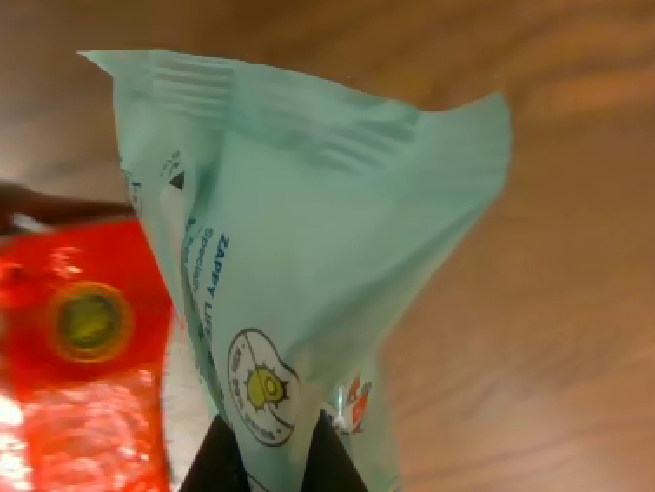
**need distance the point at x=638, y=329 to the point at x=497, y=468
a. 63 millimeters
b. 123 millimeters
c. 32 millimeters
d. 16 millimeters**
b.

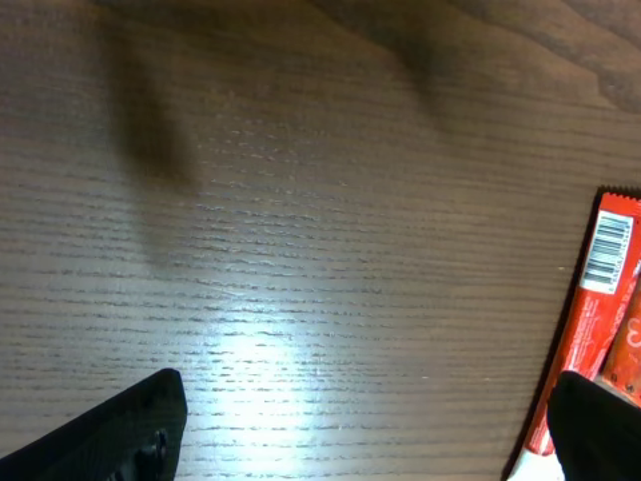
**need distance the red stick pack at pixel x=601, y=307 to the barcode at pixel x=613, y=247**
27 millimeters

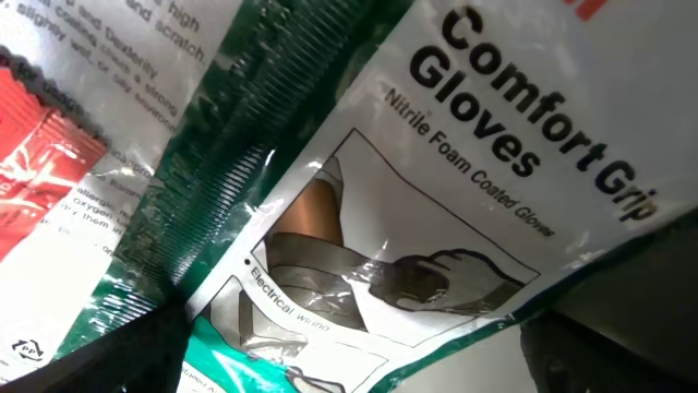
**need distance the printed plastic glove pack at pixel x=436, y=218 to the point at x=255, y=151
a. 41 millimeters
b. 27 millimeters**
a.

